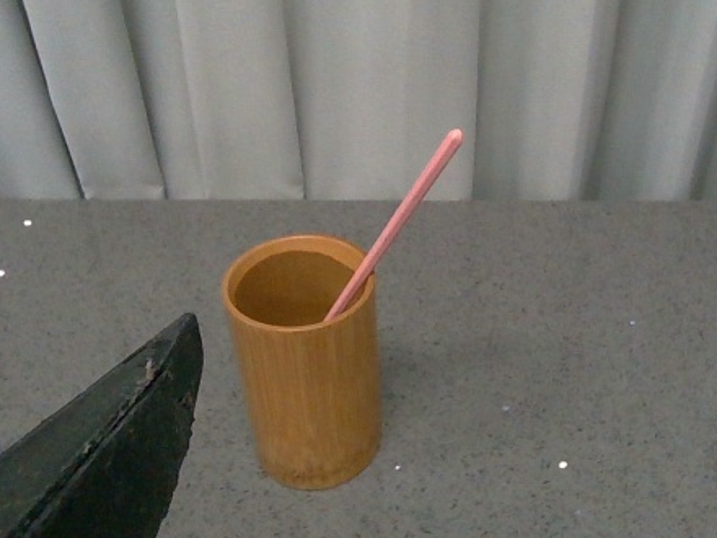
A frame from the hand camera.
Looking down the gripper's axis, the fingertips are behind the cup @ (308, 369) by 0.161 meters.
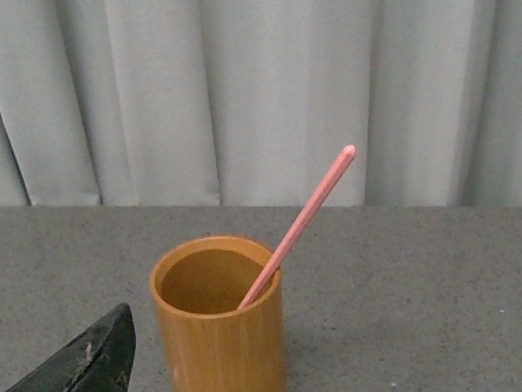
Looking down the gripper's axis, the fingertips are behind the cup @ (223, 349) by 0.162 meters.
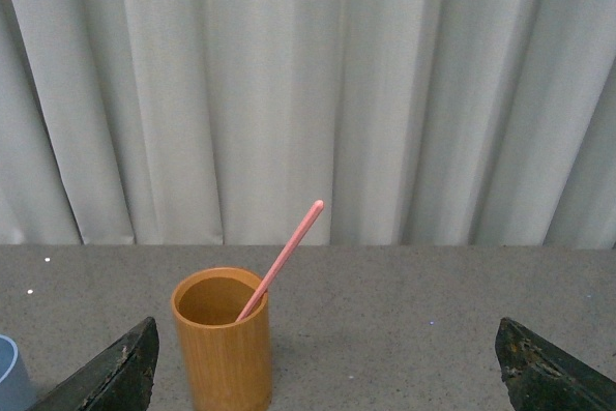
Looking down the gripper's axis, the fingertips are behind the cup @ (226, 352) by 0.161 meters.
